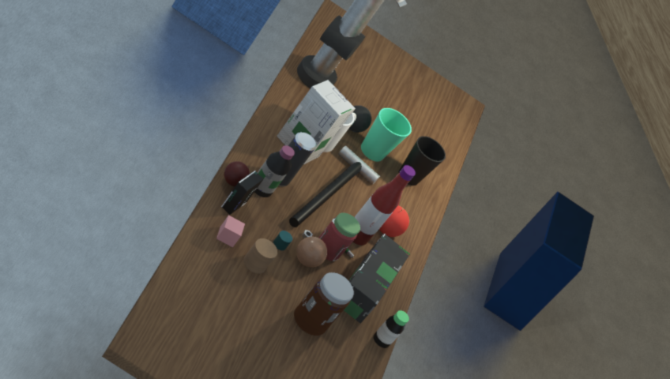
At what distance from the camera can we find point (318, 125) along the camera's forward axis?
332.3 cm

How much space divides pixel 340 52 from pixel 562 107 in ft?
7.91

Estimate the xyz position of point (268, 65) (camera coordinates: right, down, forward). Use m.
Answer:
(-0.228, -0.424, 4.956)

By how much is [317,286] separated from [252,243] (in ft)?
0.72

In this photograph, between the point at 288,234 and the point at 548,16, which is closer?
the point at 288,234

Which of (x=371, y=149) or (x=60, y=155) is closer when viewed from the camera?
(x=371, y=149)

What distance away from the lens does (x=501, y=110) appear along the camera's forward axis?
5.52 meters

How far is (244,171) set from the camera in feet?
10.43

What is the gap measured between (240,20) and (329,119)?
1624 mm

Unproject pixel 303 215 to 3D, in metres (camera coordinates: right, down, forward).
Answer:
(-0.071, 0.059, 3.226)

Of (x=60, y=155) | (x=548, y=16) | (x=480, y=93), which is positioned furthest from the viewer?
(x=548, y=16)

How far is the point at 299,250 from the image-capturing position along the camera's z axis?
3.13m

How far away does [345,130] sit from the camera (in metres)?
3.43

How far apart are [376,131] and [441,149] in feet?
0.56

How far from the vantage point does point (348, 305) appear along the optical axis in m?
3.12

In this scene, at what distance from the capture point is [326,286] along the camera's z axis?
2958 mm

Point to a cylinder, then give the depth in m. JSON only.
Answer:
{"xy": [283, 240], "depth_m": 3.132}

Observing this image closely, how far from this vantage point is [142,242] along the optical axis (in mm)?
4103
